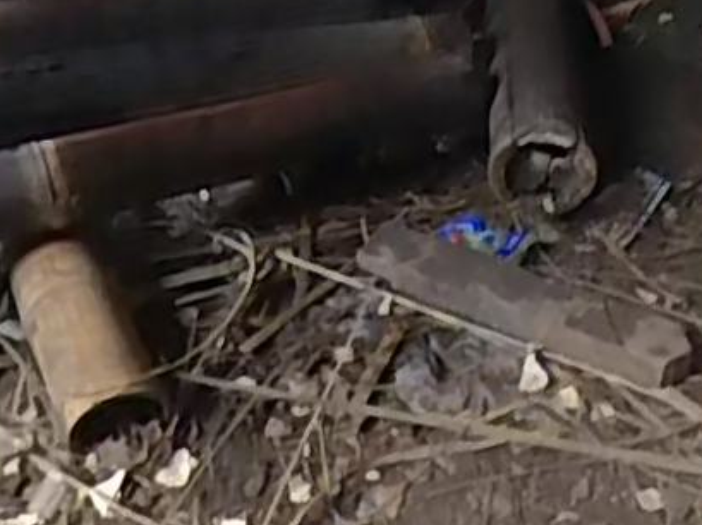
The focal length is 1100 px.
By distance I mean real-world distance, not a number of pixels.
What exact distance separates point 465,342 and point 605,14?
1.877 ft

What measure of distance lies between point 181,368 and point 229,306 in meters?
0.124

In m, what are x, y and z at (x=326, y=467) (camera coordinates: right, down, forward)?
(-0.017, 0.152, 0.826)

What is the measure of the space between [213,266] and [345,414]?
20.9 centimetres

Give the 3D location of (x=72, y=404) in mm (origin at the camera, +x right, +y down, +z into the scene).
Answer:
(-194, 99, 790)

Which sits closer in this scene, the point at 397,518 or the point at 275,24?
the point at 397,518

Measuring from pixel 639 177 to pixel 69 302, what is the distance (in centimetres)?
55.4

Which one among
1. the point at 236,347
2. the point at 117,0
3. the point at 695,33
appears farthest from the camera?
the point at 695,33

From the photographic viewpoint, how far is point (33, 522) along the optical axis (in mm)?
778

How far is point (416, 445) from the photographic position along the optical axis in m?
0.841

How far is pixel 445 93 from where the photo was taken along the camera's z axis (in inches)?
41.88

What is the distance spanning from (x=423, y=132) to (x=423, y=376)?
0.300 meters

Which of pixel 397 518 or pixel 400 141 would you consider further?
pixel 400 141

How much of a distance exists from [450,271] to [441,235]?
0.220 feet

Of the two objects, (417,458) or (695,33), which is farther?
(695,33)

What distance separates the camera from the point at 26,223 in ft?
2.841

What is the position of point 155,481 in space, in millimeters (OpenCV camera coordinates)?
(-139, 155, 800)

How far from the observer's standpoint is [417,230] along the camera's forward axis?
1.012m

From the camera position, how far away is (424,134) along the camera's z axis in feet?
3.594

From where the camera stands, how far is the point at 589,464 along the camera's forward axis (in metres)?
0.822

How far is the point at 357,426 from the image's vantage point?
2.794 feet

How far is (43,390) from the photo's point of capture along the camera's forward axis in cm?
85.1

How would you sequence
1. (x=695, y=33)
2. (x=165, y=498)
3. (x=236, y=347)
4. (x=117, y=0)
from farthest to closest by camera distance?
(x=695, y=33) > (x=117, y=0) > (x=236, y=347) > (x=165, y=498)
